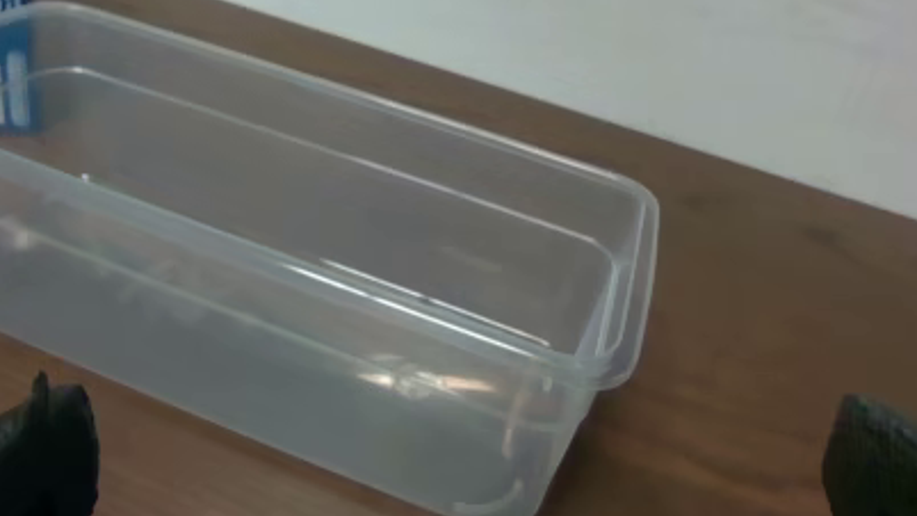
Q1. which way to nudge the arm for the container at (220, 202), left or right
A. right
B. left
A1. B

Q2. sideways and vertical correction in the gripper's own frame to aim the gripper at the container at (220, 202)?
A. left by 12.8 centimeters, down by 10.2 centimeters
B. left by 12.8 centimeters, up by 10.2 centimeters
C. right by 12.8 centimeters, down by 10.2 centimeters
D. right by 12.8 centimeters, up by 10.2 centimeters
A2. A

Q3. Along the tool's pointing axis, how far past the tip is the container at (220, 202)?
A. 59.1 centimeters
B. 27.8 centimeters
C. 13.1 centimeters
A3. B

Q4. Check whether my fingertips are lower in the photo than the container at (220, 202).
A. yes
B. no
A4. A

